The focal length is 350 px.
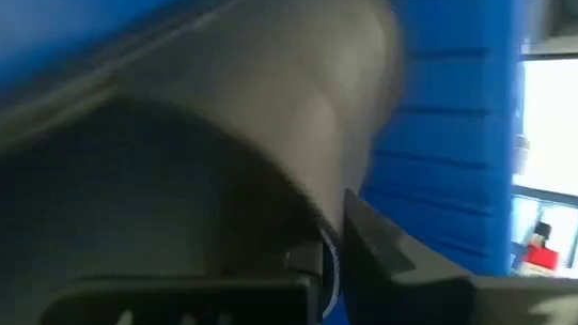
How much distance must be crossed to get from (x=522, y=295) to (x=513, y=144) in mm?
165

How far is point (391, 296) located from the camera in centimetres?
5.2

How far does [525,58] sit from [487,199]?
0.076 m

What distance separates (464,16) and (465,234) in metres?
0.126

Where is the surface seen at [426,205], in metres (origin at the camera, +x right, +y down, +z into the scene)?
(0.087, 0.027, 0.218)

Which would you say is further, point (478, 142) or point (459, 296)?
point (478, 142)

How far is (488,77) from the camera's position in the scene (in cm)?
16.2

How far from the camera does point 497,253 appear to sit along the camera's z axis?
7.95 inches

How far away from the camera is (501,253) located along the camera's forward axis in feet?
0.657

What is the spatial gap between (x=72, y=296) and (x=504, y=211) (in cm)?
20.8

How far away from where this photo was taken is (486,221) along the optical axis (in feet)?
0.644

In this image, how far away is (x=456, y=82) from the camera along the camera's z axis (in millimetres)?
172

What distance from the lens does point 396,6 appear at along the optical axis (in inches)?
6.85

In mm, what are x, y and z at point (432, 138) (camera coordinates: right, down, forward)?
(81, -14, 195)

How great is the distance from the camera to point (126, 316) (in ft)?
0.115

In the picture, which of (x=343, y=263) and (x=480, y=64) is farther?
(x=480, y=64)

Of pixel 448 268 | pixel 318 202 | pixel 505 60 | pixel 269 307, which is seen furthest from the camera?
pixel 505 60

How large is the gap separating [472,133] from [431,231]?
75mm

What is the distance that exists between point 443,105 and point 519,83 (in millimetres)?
35

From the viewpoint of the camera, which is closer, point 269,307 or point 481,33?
point 269,307

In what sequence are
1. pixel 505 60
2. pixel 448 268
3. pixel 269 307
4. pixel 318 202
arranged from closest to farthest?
pixel 269 307 → pixel 448 268 → pixel 318 202 → pixel 505 60

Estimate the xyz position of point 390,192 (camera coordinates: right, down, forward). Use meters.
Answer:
(0.068, 0.020, 0.233)

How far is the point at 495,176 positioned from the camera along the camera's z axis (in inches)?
7.16
